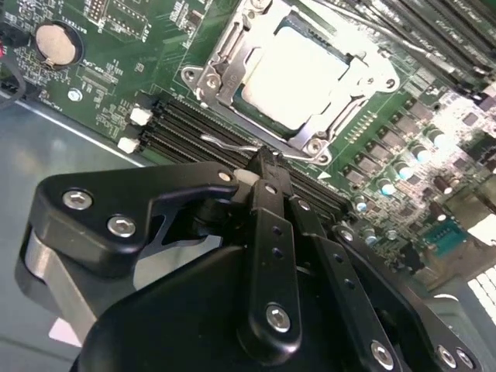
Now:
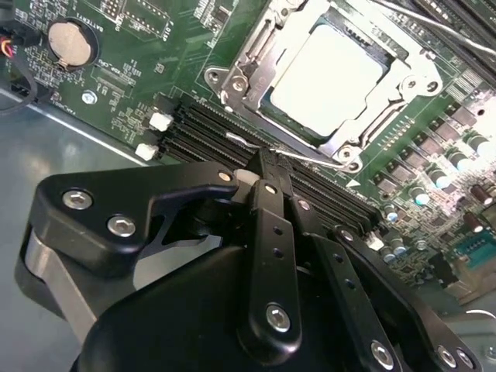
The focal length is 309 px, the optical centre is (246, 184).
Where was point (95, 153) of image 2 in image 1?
[80, 147]
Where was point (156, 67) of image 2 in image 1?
[137, 66]
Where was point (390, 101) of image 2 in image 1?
[352, 97]
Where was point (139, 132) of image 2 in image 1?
[122, 128]
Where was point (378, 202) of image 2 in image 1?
[349, 193]
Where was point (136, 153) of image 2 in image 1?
[119, 146]
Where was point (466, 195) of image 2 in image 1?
[430, 186]
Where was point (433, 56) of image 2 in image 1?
[388, 56]
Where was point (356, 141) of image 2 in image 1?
[324, 135]
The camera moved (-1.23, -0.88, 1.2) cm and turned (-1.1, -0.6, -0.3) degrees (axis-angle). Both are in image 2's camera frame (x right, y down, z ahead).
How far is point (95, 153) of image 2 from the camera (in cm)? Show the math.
In image 1: (80, 147)
Lens distortion: small
Without the rotation = (80, 147) rotated by (1.1, 0.6, 0.3) degrees = (84, 140)
Disparity in y = 140 - 153 = -13 px
Pixels from centre = 140 - 184 = -44 px
Depth = (focal length * move down - pixels from centre * move ahead) / disparity = (309 * (-0.88) - (-44) * 1.2) / (-13) = (-271.92 - (-52.8)) / (-13) = -219.12 / (-13) = 16.9 cm
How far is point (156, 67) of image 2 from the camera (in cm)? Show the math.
In image 1: (137, 66)
Lens distortion: small
Without the rotation = (137, 66) rotated by (1.1, 0.6, 0.3) degrees = (140, 59)
Disparity in x = 140 - 156 = -16 px
Pixels from centre = 140 - 246 = -106 px
Depth = (focal length * move right - pixels from centre * move ahead) / disparity = (309 * (-1.23) - (-106) * 1.2) / (-16) = (-380.07 - (-127.2)) / (-16) = -252.87 / (-16) = 15.8 cm
